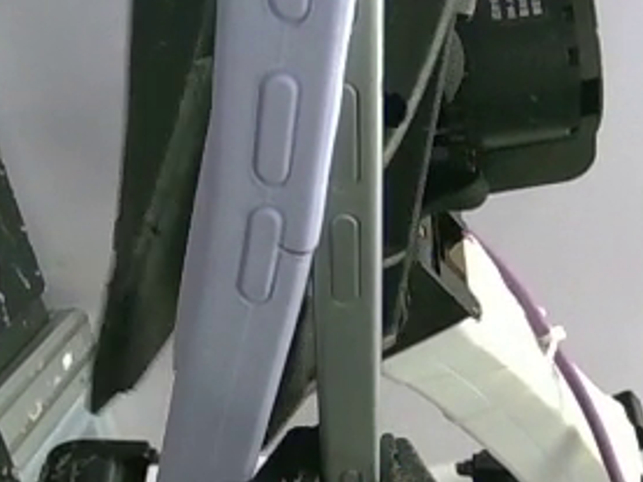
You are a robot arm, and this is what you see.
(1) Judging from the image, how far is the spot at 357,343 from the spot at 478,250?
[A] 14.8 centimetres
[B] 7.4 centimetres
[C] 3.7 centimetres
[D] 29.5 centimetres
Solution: [D]
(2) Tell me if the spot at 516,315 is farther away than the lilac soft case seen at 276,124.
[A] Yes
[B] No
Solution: [A]
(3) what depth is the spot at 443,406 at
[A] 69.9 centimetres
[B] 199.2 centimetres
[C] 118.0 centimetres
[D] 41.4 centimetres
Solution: [D]
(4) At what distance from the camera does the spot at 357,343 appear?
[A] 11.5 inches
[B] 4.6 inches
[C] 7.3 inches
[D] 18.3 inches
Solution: [B]
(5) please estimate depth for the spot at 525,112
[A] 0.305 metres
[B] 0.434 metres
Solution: [A]
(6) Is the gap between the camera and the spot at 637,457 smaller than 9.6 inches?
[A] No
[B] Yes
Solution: [A]
